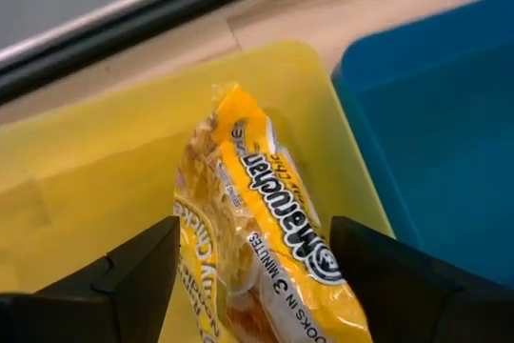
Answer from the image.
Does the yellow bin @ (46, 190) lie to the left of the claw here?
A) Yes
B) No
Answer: A
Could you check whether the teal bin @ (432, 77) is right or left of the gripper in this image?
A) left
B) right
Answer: B
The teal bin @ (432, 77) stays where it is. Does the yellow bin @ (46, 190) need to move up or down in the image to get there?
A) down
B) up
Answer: B
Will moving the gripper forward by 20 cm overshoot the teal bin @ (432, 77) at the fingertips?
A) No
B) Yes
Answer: B
